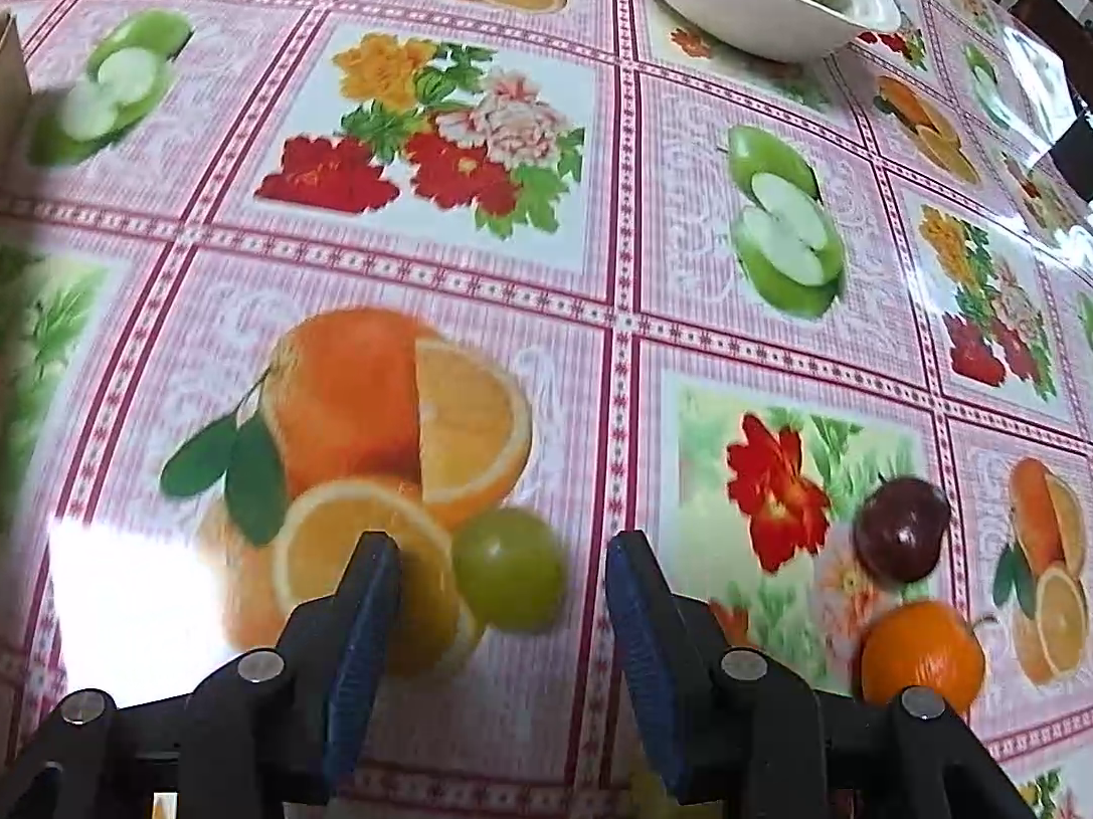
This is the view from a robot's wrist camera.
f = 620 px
Find the true width of the small round green grape at (511, 568). (in metres) Tell me briefly. 0.025 m or so.
Compare the depth of the glossy pink fruit-and-flower printed tablecloth at (632, 211) and the small orange tangerine at (923, 655). Which is farther? Answer in a sentence. It's the glossy pink fruit-and-flower printed tablecloth.
What distance separates the dark purple plum at (903, 528) from the camera, in metres? Tell me briefly. Approximately 0.133 m.
How far does the small round green grape at (511, 568) lie from the point of view of this shot, in metres? Tell me briefly. Somewhere near 0.127 m.
